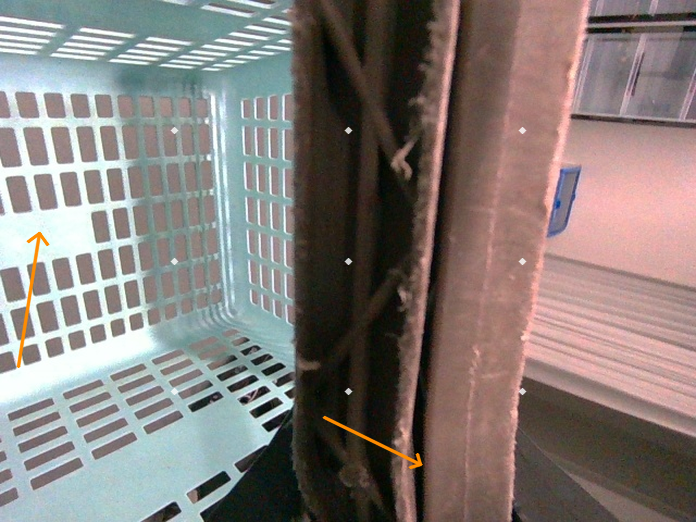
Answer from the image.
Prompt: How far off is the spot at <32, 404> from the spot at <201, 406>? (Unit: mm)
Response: Around 110 millimetres.

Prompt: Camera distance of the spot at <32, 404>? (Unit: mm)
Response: Around 284 millimetres.

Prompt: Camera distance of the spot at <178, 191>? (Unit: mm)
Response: Around 324 millimetres.

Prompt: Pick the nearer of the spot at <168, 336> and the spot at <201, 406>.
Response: The spot at <201, 406>.

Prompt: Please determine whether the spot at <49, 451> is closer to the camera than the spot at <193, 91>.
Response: Yes.

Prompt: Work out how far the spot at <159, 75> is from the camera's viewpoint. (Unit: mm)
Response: Around 287 millimetres.

